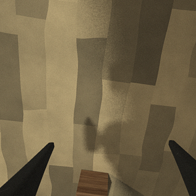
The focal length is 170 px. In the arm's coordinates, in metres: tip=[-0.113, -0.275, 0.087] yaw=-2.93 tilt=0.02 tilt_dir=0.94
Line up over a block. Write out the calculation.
Block: pixel (92, 183)
Going straight down, the gripper lands at: (112, 92)
Error right in the image ≈ -0.028 m
Error up in the image ≈ -0.120 m
Image right, in the arm's axes = (cos(yaw), sin(yaw)) = (cos(-2.93), sin(-2.93)) = (-0.978, -0.210)
Image up, in the arm's axes = (-sin(yaw), cos(yaw)) = (0.210, -0.978)
Move = error right × image right + error up × image up = -0.028 × (-0.978, -0.210) + (-0.120) × (0.210, -0.978) = (0.002, 0.123) m
New position = tip + move = (-0.113, -0.275) + (0.002, 0.123) = (-0.111, -0.152) m
Distance to move = √(0.002² + 0.123²) = 0.123 m
Lined up before moving (within 0.02 m)? 0.123 ≥ 0.02, so no
